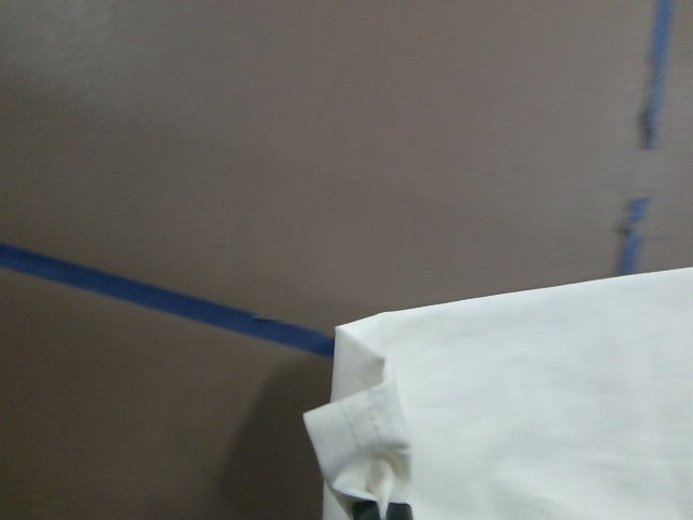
Let me know the depth of pixel (200, 218). Give it in m. A rough figure will do. Just the number.
0.24
What's the z-distance of pixel (305, 348) from the camera, in m? A rough figure will do. Just the number.
0.23
What's the camera's distance to pixel (572, 371), in m? A rough figure will do. Just the number.
0.24
what is distance of pixel (462, 312) to the camera
Give it in m. A rough figure will do. Just the number.
0.24
How far is pixel (324, 98) from where the picture was taken, in m? A rough figure will do. Just the number.
0.26
From this vantage point, how far off is pixel (475, 216), in m? A rough figure will do. Just the number.
0.25
please estimate depth for pixel (191, 323)
Give it in m. A rough figure will do. Just the number.
0.23
